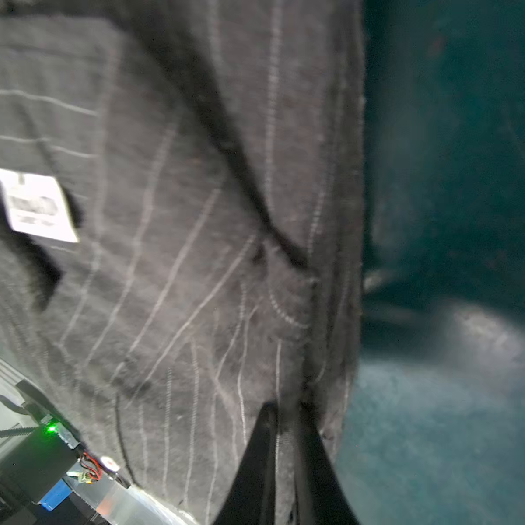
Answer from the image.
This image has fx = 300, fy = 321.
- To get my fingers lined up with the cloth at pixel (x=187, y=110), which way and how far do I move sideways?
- Left: 17 mm
